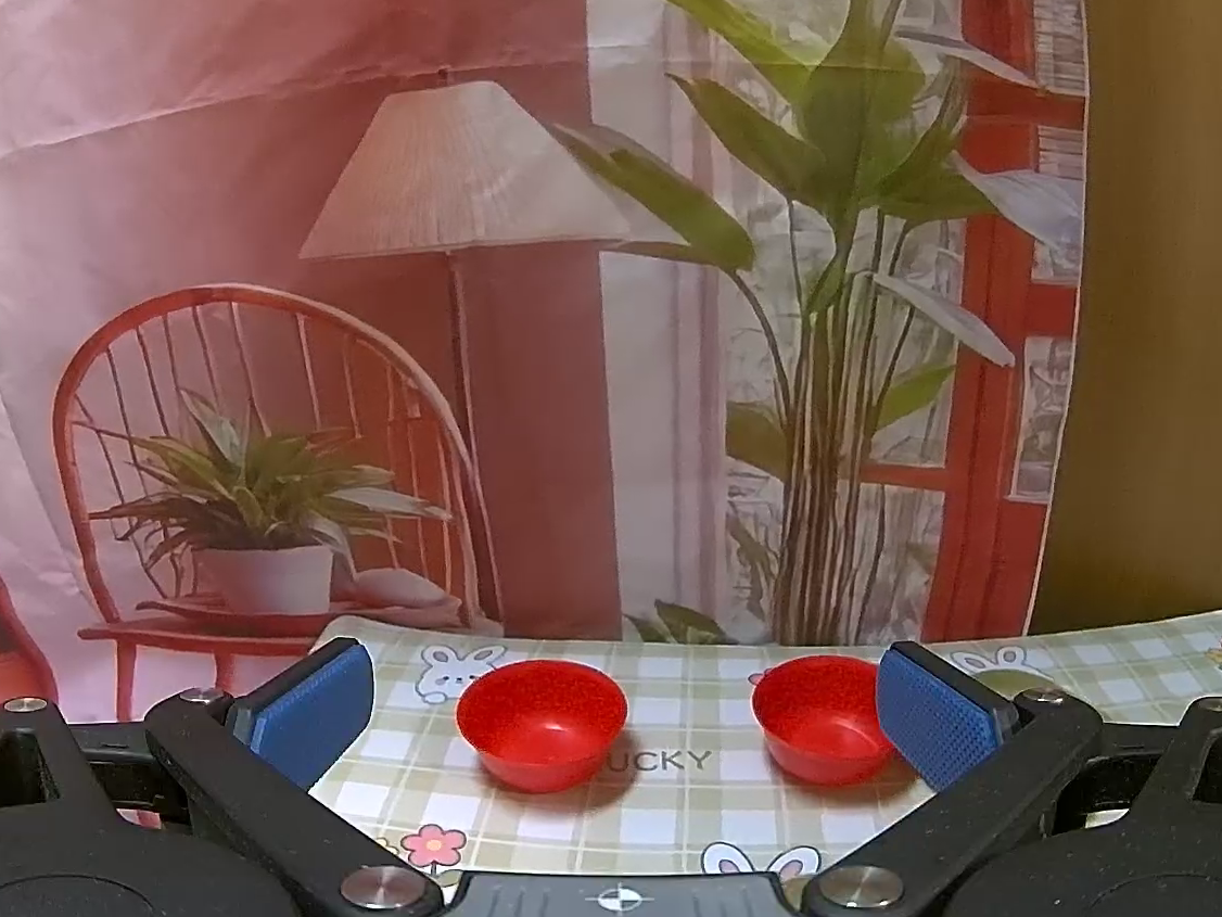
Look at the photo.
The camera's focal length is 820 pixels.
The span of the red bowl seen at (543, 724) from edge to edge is 4.6 in.
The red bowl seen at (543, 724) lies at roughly 23.3 in from the camera.
